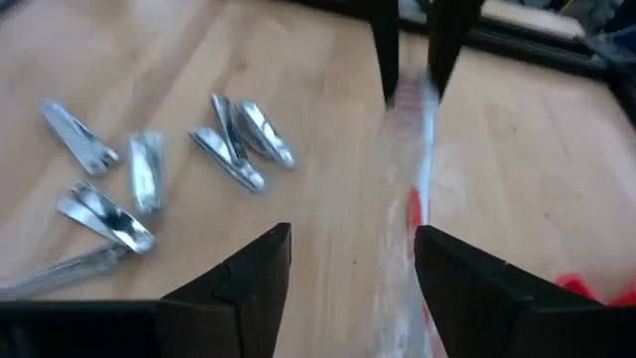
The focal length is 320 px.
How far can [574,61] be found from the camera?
44.1 centimetres

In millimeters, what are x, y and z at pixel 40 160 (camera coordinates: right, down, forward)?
(-207, -15, 237)

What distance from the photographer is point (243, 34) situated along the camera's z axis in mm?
369

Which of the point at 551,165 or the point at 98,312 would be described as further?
the point at 551,165

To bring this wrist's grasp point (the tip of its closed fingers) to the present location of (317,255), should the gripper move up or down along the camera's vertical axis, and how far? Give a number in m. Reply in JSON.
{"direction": "down", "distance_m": 0.035}

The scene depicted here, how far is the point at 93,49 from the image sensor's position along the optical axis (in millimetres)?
314

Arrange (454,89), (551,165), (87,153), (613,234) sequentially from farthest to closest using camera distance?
1. (454,89)
2. (551,165)
3. (613,234)
4. (87,153)

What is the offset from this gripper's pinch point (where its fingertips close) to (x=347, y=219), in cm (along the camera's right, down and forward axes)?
(1.1, 1.2, 14.6)

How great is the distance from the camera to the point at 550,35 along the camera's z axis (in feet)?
1.518

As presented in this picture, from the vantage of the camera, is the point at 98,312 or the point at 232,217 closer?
the point at 98,312

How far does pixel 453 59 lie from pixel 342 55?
246 millimetres

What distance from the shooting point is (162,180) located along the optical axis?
0.243 meters

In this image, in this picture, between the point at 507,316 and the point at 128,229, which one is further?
the point at 128,229

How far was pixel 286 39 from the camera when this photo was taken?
1.241ft

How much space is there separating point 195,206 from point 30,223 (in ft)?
0.337

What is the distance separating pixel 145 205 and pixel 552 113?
1.453ft

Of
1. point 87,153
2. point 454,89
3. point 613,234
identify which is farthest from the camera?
point 454,89

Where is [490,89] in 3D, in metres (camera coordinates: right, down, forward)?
(0.207, -0.111, 0.392)

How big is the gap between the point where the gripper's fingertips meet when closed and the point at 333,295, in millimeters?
125

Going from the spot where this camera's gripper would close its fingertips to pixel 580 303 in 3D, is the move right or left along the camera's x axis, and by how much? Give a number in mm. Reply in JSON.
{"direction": "right", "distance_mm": 36}

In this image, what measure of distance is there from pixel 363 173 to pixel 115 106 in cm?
22.2

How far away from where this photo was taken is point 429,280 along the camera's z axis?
0.092 meters

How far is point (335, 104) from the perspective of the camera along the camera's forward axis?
328 millimetres

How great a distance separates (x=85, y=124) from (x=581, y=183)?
46.5cm

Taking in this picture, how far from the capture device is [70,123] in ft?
0.804

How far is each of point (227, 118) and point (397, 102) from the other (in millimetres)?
167

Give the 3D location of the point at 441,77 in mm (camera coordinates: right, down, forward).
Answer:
(60, -51, 159)
